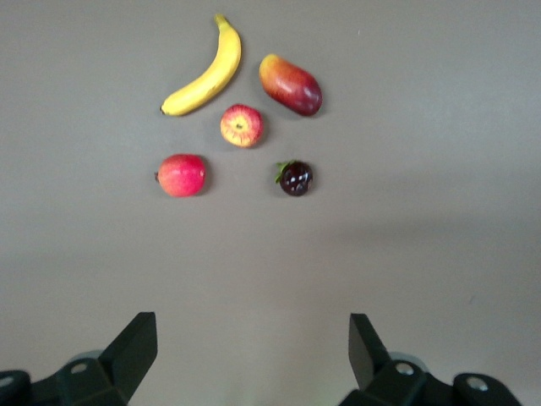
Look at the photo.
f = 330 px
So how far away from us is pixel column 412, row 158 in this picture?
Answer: 577 mm.
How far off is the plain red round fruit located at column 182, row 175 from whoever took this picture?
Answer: 543 mm.
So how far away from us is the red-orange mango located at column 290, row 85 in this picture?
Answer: 516 mm.
